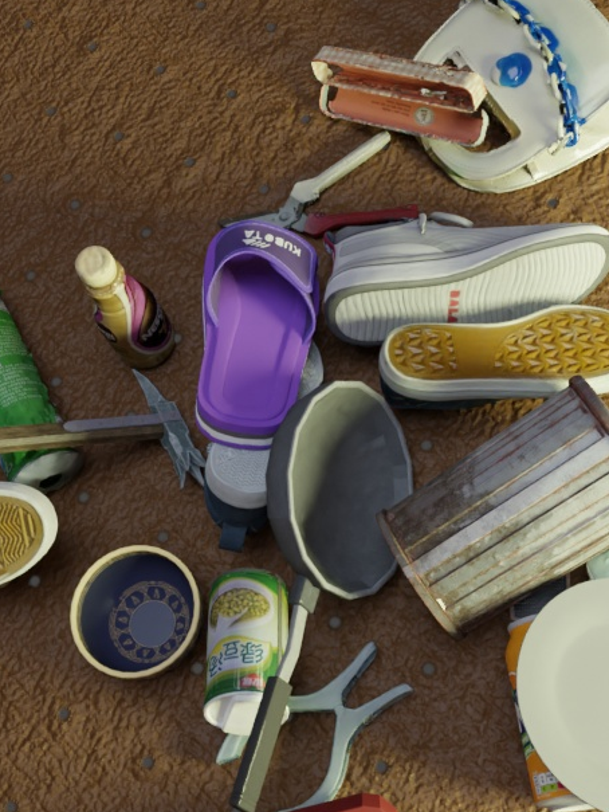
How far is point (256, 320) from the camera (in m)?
1.02
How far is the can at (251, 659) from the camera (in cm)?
100.5
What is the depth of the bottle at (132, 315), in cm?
110.9
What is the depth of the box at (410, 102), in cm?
116.9
